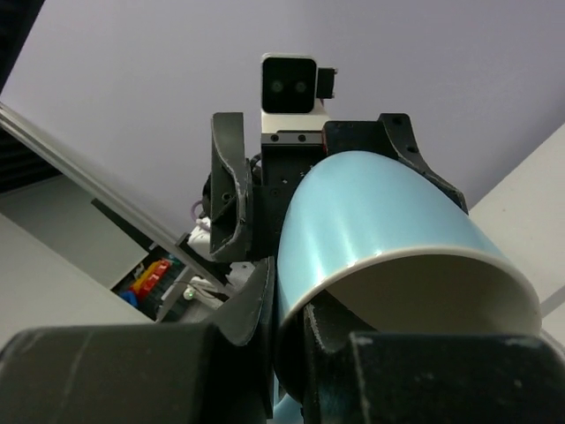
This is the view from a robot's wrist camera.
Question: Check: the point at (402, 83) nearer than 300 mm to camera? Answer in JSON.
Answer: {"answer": false}

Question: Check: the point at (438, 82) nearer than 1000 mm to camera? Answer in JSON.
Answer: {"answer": true}

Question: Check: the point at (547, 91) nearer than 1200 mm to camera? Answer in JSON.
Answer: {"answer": true}

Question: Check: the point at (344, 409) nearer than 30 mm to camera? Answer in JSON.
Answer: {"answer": false}

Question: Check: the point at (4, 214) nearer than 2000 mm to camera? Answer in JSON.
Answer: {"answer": false}

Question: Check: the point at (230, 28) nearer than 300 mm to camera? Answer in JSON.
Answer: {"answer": false}

